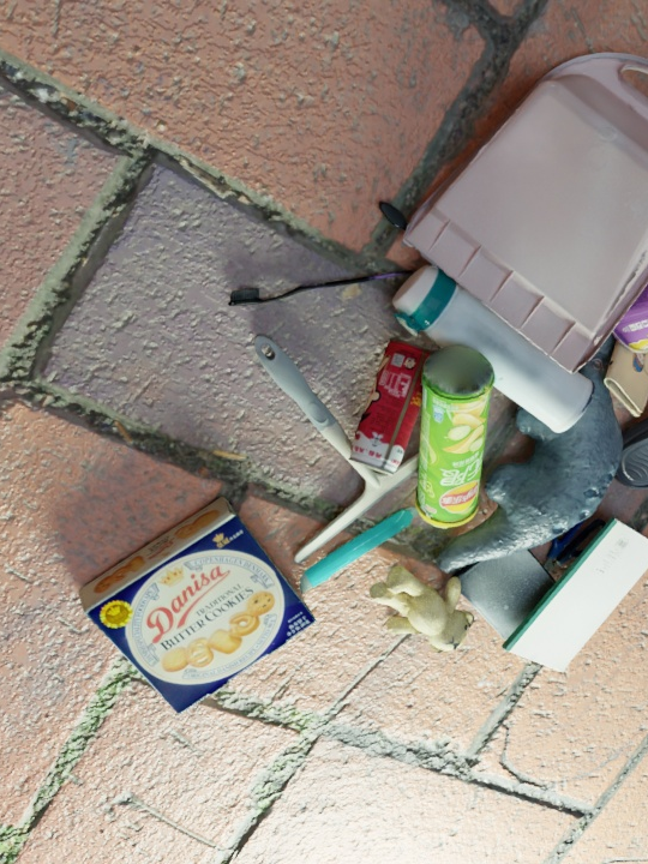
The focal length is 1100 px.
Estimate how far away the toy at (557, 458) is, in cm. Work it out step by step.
Edges: (611, 338), (492, 560)
Physical span across the view ≈ 28.5 cm
Span in the image = √((611 - 492)² + (560 - 338)²) = 252 px
Distance from the camera = focal length · physical span / span in the image = 1100 · 28.5 / 252 = 124.4 cm
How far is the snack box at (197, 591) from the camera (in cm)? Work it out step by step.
Edges: (123, 655), (269, 556)
Physical span across the view ≈ 18.6 cm
Span in the image = √((269 - 123)² + (655 - 556)²) = 176 px
Distance from the camera = focal length · physical span / span in the image = 1100 · 18.6 / 176 = 116.2 cm
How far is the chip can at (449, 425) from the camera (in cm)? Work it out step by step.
Edges: (458, 345), (450, 527)
Physical span across the view ≈ 18.9 cm
Span in the image = √((458 - 450)² + (527 - 345)²) = 182 px
Distance from the camera = focal length · physical span / span in the image = 1100 · 18.9 / 182 = 114.2 cm
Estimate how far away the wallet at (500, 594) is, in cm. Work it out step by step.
Edges: (468, 567), (521, 625)
Physical span across the view ≈ 9.5 cm
Span in the image = √((521 - 468)² + (625 - 567)²) = 79 px
Distance from the camera = focal length · physical span / span in the image = 1100 · 9.5 / 79 = 132.3 cm
